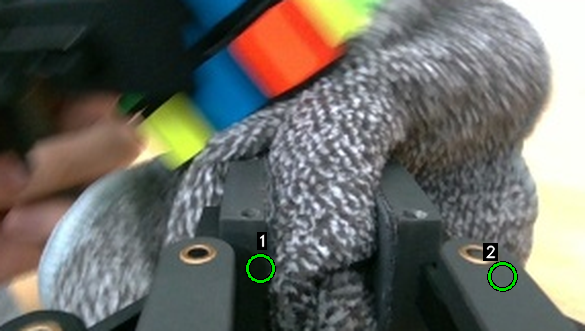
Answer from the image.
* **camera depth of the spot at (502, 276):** 67 mm
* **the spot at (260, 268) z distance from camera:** 73 mm
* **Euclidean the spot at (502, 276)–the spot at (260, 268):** 37 mm
